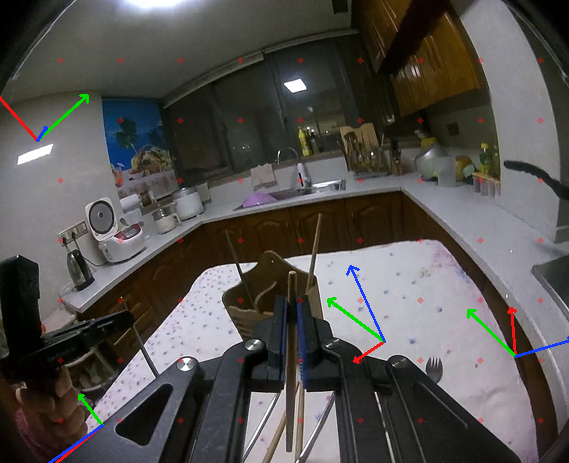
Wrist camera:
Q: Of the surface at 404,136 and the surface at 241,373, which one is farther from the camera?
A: surface at 404,136
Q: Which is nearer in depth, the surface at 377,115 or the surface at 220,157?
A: surface at 377,115
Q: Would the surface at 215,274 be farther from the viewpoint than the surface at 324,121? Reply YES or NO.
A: NO
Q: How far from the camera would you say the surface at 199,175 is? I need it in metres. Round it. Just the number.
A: 2.2
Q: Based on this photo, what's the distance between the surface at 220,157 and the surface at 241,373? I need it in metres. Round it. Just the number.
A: 2.4
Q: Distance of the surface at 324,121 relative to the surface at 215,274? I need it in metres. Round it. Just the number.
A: 1.7
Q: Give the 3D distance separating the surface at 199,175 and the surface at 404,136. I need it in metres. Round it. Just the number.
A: 2.1
